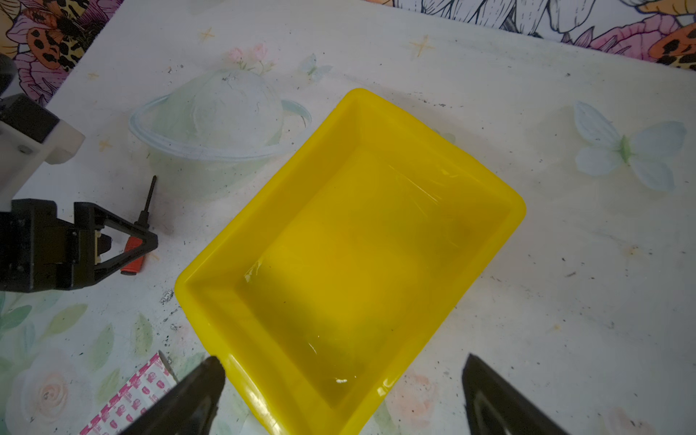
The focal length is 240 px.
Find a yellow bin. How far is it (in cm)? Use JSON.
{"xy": [320, 292], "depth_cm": 25.7}
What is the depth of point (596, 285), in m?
0.228
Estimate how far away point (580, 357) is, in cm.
21.6
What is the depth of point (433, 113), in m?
0.292
